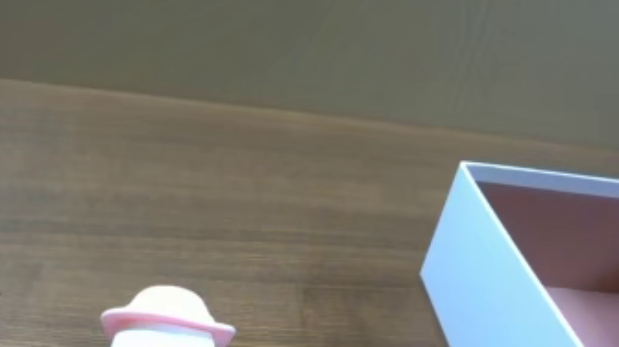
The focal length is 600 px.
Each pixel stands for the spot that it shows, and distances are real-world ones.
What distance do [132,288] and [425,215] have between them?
0.817ft

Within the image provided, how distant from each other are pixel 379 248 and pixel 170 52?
29.2cm

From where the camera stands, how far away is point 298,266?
0.406 metres

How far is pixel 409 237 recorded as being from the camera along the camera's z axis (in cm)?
46.2

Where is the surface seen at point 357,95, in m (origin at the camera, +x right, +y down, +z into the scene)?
(0.049, -0.081, 0.630)

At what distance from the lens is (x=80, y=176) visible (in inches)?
17.75

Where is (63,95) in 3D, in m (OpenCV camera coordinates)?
(-0.239, -0.076, 0.567)

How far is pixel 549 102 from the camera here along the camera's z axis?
66.1cm

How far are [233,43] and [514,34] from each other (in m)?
0.282

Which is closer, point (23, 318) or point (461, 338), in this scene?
point (23, 318)

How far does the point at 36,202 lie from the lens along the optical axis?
16.22 inches

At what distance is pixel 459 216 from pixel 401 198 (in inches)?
5.87

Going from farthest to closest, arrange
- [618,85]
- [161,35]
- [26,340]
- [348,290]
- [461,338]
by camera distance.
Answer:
1. [618,85]
2. [161,35]
3. [348,290]
4. [461,338]
5. [26,340]

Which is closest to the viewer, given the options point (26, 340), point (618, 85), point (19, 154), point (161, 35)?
point (26, 340)

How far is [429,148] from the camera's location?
2.007ft

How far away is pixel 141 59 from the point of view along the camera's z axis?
584mm

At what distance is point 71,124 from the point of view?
51.9 cm

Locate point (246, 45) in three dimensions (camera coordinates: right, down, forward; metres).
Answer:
(-0.063, -0.126, 0.589)

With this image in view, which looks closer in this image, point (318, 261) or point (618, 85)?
point (318, 261)

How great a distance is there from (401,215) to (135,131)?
0.795 feet

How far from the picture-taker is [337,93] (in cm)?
62.7

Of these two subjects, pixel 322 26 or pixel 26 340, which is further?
pixel 322 26

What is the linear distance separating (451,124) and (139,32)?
340 mm
